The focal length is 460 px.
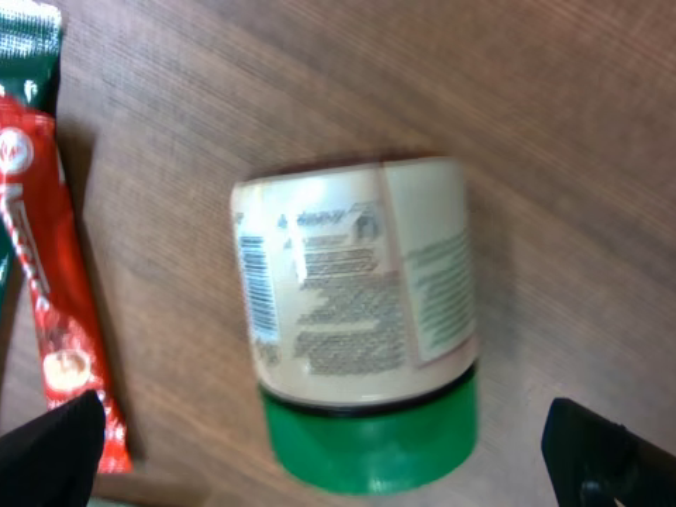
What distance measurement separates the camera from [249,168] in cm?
17.1

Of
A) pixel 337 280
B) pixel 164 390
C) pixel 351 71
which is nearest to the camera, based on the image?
pixel 337 280

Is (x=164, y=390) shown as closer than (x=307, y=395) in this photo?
No

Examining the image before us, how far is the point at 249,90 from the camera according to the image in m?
0.167

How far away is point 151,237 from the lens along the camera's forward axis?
0.581ft

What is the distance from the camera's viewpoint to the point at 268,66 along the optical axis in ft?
0.541

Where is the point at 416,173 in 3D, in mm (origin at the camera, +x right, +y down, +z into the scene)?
(19, -20, 113)

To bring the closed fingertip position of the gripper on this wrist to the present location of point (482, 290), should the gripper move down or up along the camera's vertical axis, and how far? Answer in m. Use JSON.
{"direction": "up", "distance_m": 0.020}

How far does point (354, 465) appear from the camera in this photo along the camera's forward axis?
120 mm

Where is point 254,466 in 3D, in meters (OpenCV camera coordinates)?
(-0.035, 0.090, 0.191)

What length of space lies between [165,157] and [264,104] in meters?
0.043

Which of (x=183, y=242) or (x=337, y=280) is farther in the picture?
(x=183, y=242)

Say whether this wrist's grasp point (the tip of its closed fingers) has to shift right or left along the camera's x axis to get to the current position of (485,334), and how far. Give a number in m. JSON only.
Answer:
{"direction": "right", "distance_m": 0.060}

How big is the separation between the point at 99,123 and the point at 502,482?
21.4 cm

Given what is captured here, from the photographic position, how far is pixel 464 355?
128mm

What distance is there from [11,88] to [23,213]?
4.8 centimetres

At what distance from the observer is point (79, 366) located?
17.5 cm

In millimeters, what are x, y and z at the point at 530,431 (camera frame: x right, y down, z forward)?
(76, 71, 183)

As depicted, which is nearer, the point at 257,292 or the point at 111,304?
the point at 257,292

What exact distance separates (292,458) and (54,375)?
108mm

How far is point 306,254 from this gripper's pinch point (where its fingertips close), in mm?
38

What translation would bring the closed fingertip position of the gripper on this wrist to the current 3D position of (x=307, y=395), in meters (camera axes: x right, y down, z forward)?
(-0.005, 0.002, 0.023)

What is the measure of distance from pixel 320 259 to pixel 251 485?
0.131 m

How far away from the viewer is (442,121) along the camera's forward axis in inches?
6.52

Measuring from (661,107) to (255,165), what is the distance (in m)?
0.145

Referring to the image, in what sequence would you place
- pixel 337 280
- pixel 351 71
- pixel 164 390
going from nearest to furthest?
pixel 337 280 < pixel 351 71 < pixel 164 390

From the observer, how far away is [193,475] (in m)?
0.193
